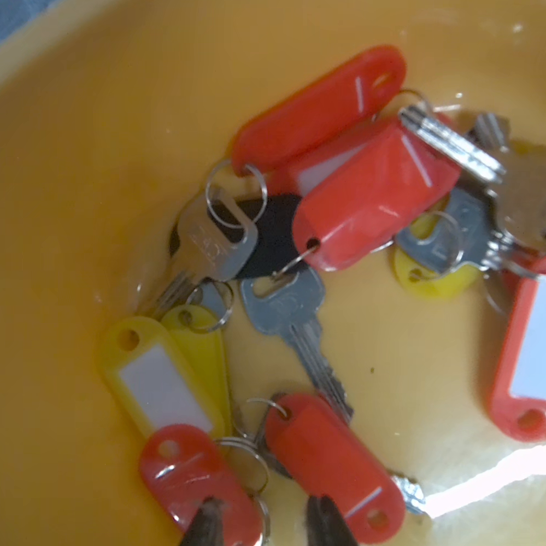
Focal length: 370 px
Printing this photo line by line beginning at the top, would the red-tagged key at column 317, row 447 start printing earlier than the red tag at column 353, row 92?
no
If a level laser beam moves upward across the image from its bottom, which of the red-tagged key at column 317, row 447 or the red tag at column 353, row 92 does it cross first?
the red-tagged key
